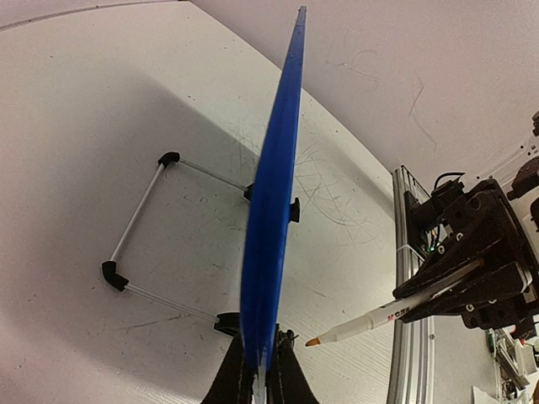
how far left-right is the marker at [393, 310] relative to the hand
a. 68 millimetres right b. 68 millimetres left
a.
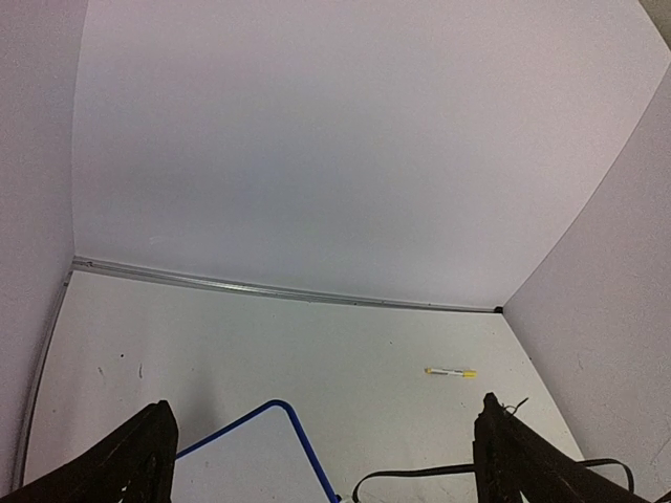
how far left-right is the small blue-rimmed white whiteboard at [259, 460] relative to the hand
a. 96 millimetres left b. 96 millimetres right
a.
